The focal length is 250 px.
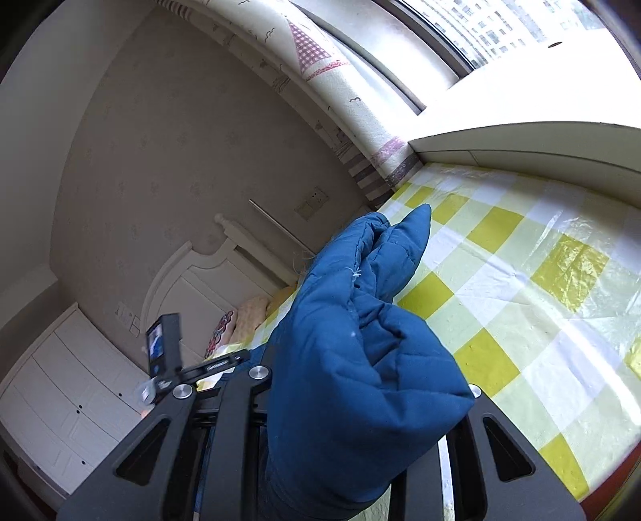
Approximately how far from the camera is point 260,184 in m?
1.257

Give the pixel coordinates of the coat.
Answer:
[361, 360]

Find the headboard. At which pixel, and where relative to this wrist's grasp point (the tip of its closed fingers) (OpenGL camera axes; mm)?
(200, 288), offset (-795, -115, -1343)

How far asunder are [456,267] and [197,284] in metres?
1.541

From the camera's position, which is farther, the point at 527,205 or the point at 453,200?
the point at 453,200

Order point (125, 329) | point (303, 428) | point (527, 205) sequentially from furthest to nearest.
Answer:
point (125, 329) > point (527, 205) > point (303, 428)

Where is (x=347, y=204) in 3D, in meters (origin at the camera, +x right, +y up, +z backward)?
(0.138, 0.330, -1.303)

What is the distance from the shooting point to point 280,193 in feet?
4.190

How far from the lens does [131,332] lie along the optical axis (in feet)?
5.647

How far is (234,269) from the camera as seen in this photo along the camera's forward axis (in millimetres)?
1417

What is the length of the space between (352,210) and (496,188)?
1.064 metres

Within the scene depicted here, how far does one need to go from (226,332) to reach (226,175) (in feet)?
2.824

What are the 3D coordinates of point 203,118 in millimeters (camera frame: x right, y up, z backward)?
(-665, 825, -1086)

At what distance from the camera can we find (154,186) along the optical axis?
1239 millimetres

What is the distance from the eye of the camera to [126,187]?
4.017 feet

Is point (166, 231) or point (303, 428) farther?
point (166, 231)

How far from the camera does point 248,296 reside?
148.4cm

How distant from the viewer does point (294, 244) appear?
54.72 inches

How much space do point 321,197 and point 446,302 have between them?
3.692ft
